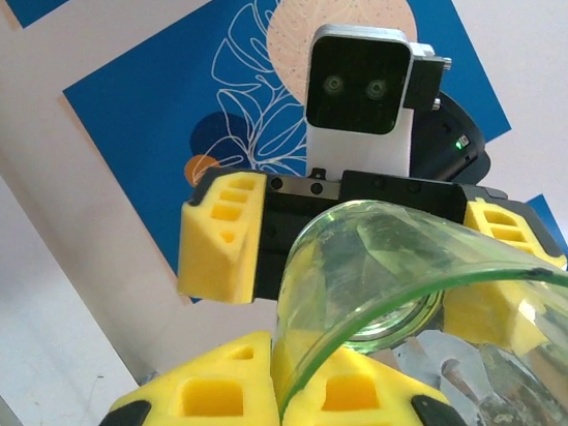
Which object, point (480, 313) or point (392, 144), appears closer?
point (480, 313)

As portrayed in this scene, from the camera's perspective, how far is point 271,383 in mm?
69

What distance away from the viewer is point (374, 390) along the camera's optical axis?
6.9 cm

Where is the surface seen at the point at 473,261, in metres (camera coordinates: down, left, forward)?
(0.008, -0.030, 0.065)

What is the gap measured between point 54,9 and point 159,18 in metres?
0.167

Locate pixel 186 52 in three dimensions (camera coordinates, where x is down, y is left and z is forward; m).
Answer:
(-0.258, 0.156, 0.641)

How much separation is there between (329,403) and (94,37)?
714 millimetres

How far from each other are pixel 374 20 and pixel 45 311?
2.124ft

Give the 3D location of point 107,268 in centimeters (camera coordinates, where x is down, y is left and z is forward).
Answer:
(9.6, 30.6, 69.6)

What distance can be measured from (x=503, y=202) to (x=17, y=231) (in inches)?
24.74

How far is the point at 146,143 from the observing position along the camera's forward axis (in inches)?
26.08

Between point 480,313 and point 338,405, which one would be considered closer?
point 338,405

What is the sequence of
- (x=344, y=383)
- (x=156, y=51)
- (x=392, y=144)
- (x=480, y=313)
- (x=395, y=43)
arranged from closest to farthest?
(x=344, y=383) → (x=480, y=313) → (x=395, y=43) → (x=392, y=144) → (x=156, y=51)

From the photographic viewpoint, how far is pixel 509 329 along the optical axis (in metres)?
0.105

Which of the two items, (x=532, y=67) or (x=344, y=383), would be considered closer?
(x=344, y=383)

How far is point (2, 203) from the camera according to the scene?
576 millimetres

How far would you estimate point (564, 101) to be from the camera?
65.7 centimetres

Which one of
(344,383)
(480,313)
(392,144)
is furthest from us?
(392,144)

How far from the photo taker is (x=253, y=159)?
0.670 meters

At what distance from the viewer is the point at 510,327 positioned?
0.342 feet

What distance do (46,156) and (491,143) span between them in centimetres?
73.6

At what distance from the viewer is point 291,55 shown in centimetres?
64.0

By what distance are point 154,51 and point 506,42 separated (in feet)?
1.836
